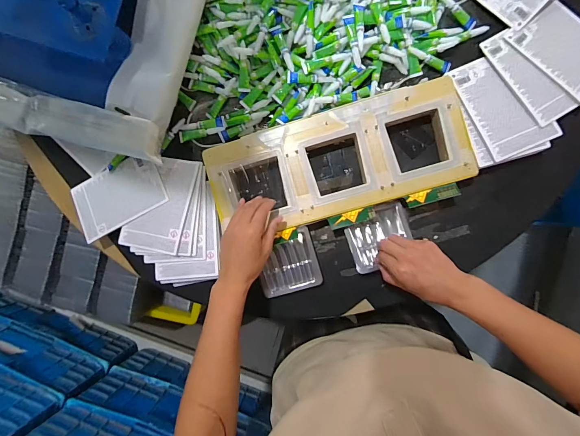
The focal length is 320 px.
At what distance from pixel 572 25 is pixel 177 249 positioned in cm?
74.9

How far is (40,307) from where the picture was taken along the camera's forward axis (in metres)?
0.744

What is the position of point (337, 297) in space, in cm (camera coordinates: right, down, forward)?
(8.5, 14.1, 56.3)

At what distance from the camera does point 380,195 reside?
0.518 metres

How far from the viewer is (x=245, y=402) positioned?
711mm

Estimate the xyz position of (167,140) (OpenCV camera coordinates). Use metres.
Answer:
(-0.221, -0.140, 0.571)

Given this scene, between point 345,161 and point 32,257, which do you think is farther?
point 32,257

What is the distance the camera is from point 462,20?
1.754ft

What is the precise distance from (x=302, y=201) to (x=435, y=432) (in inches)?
13.68

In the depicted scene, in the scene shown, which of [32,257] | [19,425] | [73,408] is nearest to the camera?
[19,425]

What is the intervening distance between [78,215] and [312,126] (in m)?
0.457

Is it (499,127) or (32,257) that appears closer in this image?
(499,127)

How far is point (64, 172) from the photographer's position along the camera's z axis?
2.017 feet

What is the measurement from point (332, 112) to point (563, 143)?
1.254ft

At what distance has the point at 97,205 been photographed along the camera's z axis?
0.578 meters

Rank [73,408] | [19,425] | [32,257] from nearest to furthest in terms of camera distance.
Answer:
1. [19,425]
2. [73,408]
3. [32,257]

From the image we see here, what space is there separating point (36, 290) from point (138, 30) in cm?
62.5

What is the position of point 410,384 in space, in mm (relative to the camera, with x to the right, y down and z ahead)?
(121, 168, 320)

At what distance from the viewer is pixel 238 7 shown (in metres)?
0.539

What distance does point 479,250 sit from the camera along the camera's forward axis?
1.765 ft

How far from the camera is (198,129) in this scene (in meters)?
0.565

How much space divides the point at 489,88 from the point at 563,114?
120mm
